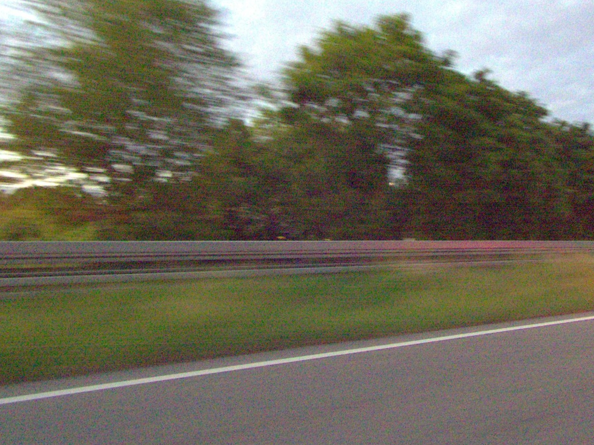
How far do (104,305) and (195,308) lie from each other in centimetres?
128

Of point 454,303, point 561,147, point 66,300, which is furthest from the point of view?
point 561,147

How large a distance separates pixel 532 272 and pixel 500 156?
1793cm

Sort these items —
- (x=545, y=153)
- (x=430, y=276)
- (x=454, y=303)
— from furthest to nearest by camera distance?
(x=545, y=153)
(x=430, y=276)
(x=454, y=303)

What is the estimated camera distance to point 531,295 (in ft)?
27.4

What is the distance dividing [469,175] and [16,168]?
21977 mm

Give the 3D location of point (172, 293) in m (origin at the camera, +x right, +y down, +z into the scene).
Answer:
(-1.83, 1.02, 7.04)

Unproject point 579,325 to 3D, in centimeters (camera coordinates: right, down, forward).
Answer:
(436, 152, 695)

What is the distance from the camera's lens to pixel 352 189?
27345 mm

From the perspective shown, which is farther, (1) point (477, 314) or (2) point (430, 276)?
(2) point (430, 276)

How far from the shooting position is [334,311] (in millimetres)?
6817

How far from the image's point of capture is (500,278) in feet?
30.5

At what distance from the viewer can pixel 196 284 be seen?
7453 millimetres

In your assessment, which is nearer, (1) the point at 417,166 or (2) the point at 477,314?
(2) the point at 477,314

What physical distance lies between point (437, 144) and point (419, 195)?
22.2 feet

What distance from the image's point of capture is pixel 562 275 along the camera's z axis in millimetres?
10111

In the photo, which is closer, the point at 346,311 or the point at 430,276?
the point at 346,311

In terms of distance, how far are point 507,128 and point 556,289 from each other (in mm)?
20499

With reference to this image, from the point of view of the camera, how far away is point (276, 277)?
8.15 meters

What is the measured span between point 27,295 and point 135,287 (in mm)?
1343

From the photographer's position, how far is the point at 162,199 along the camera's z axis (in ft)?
82.4

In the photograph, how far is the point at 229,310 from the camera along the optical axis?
22.1 ft

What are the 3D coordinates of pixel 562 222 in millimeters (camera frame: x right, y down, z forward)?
(19231, -36, 32852)
